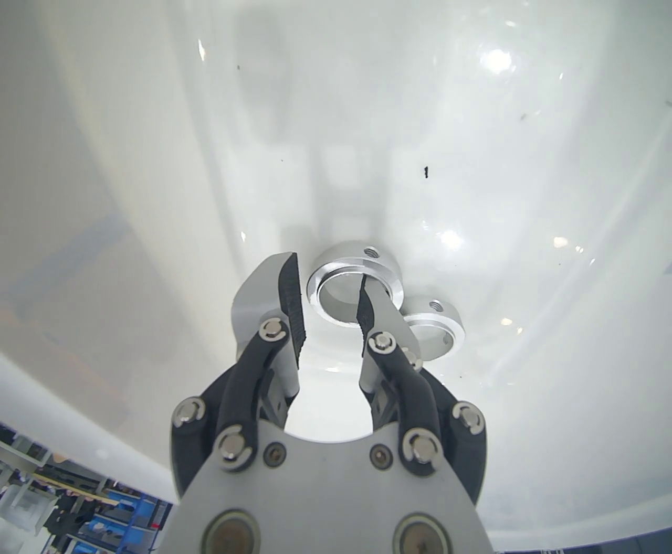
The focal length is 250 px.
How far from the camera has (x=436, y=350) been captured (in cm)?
15.3

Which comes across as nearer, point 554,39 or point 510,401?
point 554,39

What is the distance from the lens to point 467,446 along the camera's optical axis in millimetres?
65

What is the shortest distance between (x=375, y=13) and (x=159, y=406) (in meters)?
0.22

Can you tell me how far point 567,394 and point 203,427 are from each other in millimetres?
267

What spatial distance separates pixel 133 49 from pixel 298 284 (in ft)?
0.36

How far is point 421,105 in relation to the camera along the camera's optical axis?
0.09m

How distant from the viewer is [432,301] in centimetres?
13.8

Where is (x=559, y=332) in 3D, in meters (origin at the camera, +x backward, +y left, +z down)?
(-0.148, -0.144, 0.032)

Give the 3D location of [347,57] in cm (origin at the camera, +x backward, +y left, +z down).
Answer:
(-7.8, -0.7, -7.3)

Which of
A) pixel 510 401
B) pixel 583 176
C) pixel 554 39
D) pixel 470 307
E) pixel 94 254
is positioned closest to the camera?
pixel 554 39

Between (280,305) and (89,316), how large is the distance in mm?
94

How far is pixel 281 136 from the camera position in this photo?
0.10 meters

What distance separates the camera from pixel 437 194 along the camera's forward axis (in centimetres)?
10.4

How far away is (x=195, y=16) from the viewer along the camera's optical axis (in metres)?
0.07

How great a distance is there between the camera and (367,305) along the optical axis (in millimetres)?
112

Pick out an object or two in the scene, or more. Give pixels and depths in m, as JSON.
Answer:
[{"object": "metal collar", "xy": [353, 256], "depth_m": 0.118}]
